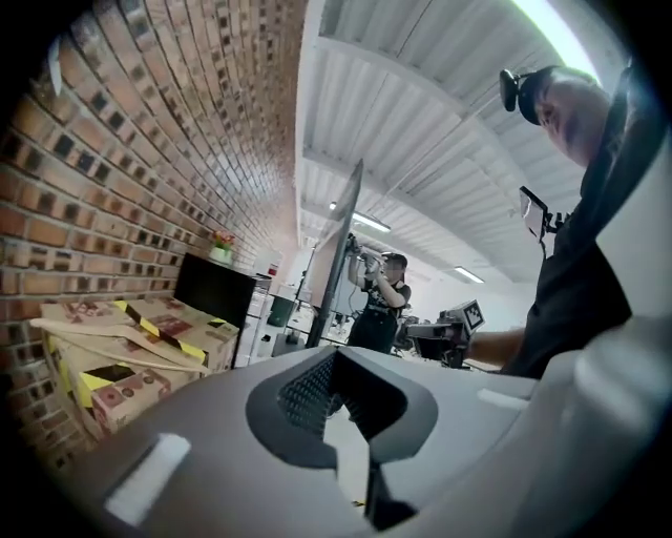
- I want to know how far the spot at pixel (461, 198) is from the camera. (in feet) A rough figure will do.
= 6
- At what distance from the camera does the spot at pixel (448, 190) appear? (in feet) A rough figure will do.
= 6
- Depth reading at the spot at pixel (259, 199)? (in feet) A rough figure will do.
= 4
- Quick one: depth of the spot at pixel (215, 191)? (in feet) A rough figure will do.
= 2
- Guess how far the spot at pixel (397, 343) is from the lens. (in feet) A rough figure will do.
= 10
- Looking at this photo, is the spot at pixel (214, 260) or the spot at pixel (415, 392) farther from where the picture was taken?
= spot at pixel (214, 260)
- Tell me how far it is between the spot at pixel (397, 343) and the spot at pixel (259, 199). (in feet) A rough figure will do.
= 12
